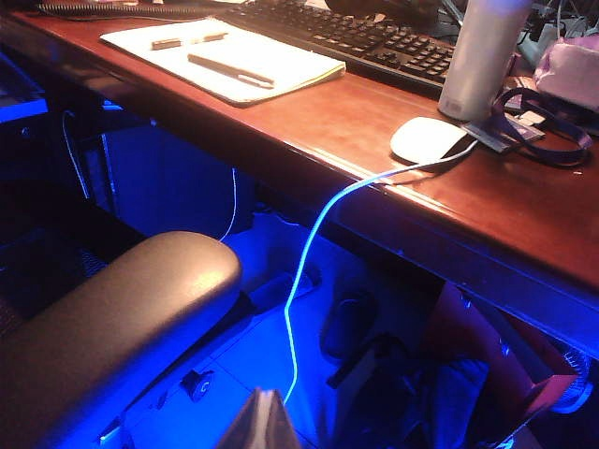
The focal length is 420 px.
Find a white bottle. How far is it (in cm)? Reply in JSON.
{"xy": [493, 22], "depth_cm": 46.6}
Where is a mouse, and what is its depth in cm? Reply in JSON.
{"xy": [423, 139], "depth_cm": 45.8}
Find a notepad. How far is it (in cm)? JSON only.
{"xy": [294, 67], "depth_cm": 59.6}
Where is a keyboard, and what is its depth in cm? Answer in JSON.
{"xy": [386, 51], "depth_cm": 65.8}
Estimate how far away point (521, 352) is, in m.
0.718
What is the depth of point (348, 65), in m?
0.648
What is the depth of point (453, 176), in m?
0.416
